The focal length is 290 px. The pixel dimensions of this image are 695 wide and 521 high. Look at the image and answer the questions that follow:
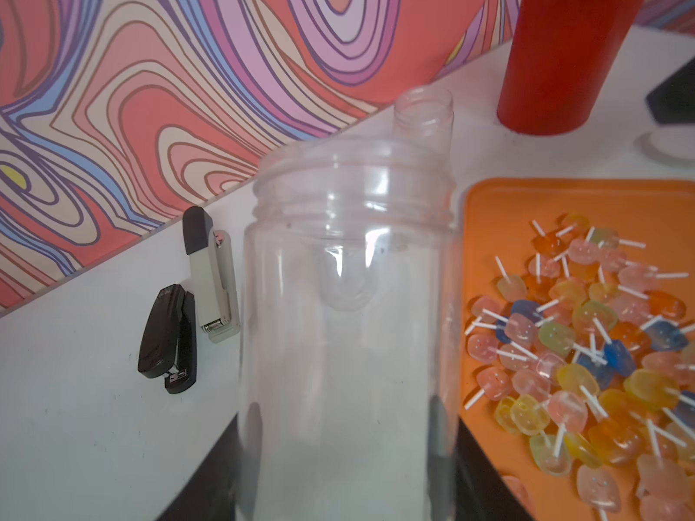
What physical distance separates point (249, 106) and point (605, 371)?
0.483 m

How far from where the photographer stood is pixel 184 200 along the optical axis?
451mm

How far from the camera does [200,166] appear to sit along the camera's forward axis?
1.422 ft

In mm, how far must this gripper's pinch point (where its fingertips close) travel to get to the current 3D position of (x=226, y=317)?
222

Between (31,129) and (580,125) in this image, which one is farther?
(580,125)

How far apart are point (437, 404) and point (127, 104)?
1.495ft

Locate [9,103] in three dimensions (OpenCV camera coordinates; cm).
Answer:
(-37.2, -16.1, 29.2)

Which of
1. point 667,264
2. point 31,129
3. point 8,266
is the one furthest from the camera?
point 8,266

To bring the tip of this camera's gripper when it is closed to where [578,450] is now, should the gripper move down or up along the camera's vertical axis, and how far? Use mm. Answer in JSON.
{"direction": "down", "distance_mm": 67}

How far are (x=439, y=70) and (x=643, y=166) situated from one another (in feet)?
1.134

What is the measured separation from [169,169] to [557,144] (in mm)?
524

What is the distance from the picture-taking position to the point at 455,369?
0.240 metres

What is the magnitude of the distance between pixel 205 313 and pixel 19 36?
0.326 metres

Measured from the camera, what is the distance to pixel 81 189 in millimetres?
371

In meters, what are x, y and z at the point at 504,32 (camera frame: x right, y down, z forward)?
(0.294, -0.403, 0.564)

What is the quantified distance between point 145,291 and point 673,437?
0.498 metres

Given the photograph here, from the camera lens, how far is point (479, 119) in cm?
43.3

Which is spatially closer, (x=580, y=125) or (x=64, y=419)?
(x=64, y=419)

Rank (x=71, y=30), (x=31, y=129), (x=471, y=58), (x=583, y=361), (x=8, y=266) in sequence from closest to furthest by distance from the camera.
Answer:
(x=583, y=361) → (x=71, y=30) → (x=31, y=129) → (x=8, y=266) → (x=471, y=58)

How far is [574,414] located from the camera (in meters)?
0.209

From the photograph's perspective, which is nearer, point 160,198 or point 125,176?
point 125,176

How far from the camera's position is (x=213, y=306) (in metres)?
0.281

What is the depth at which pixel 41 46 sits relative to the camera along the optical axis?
281mm

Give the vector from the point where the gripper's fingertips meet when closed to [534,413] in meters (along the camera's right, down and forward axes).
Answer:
(0.136, 0.051, 0.119)

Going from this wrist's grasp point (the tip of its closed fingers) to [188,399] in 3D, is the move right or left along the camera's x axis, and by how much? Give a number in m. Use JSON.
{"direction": "left", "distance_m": 0.147}

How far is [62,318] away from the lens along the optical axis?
1.181 ft

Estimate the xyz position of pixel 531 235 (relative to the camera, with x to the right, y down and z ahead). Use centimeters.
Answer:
(18.4, -2.4, 30.6)
